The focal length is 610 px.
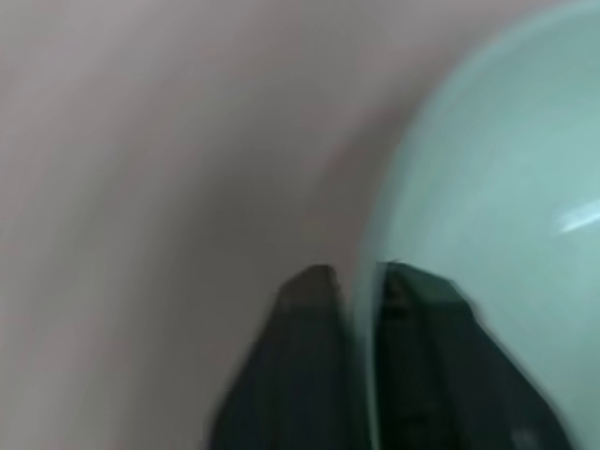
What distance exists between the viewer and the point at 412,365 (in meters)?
0.070

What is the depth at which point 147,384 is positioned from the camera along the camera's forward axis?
0.381 ft

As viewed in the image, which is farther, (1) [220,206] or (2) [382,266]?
(1) [220,206]

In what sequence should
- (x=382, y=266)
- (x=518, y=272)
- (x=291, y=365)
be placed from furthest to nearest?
1. (x=518, y=272)
2. (x=382, y=266)
3. (x=291, y=365)

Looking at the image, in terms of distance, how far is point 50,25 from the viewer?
0.141 metres

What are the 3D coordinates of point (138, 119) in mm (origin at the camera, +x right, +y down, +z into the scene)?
(-36, -24, 136)

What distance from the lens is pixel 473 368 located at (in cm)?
6.7

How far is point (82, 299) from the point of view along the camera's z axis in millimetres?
121

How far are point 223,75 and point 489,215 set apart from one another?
0.069m

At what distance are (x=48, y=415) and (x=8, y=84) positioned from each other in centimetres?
7.3

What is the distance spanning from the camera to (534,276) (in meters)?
0.121

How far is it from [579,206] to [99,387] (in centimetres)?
10.1

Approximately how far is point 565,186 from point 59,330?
10.4cm

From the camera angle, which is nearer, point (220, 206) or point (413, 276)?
point (413, 276)

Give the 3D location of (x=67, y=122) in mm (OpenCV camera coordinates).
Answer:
(-51, -23, 134)

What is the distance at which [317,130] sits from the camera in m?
0.141

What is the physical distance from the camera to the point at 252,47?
5.77 inches

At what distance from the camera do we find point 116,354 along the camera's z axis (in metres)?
0.118

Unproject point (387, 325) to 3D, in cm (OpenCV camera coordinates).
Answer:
(1.1, 1.3, 7.7)

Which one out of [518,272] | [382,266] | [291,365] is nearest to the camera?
[291,365]

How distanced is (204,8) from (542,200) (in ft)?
0.296
